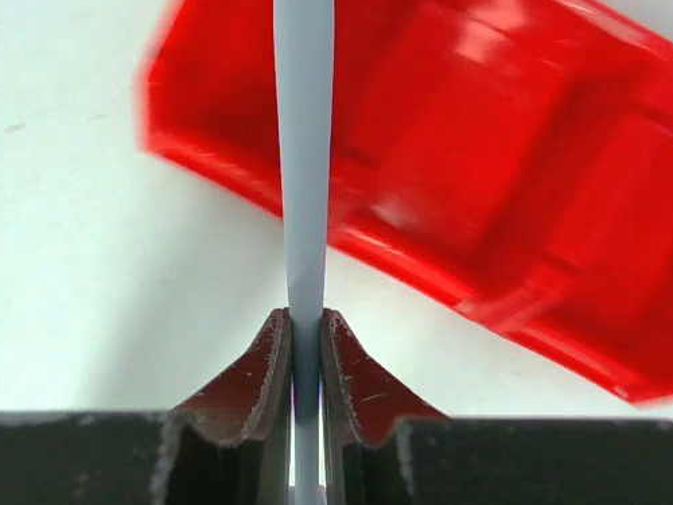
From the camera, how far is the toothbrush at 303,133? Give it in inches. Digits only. 4.5
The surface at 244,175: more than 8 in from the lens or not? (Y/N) Y.
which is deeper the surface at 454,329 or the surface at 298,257 surface at 454,329
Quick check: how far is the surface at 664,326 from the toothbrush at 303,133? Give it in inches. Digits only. 12.9
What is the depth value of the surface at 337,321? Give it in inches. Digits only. 5.1
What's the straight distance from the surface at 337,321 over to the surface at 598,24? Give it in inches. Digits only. 9.1
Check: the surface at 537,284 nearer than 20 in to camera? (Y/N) Y.
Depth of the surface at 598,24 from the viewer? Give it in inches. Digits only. 10.6
